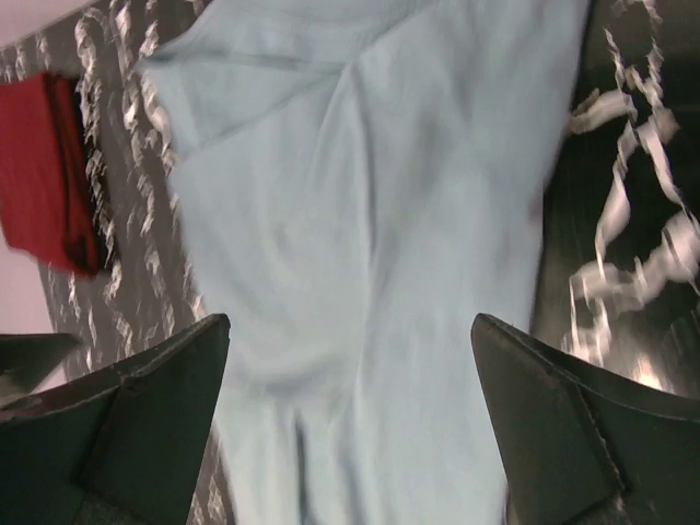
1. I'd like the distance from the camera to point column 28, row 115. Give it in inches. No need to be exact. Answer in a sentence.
Along the camera's viewing axis, point column 28, row 115 is 18 in out.
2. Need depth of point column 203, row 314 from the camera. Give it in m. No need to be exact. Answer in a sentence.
The distance between the lens and point column 203, row 314 is 0.39 m.
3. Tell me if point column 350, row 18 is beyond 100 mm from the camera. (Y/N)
Y
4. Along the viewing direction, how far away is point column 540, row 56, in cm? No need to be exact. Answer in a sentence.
The camera is separated from point column 540, row 56 by 18 cm.
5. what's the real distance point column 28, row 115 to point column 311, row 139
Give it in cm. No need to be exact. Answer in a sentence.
Point column 28, row 115 and point column 311, row 139 sit about 39 cm from each other.
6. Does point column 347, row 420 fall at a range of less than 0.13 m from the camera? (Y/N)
N
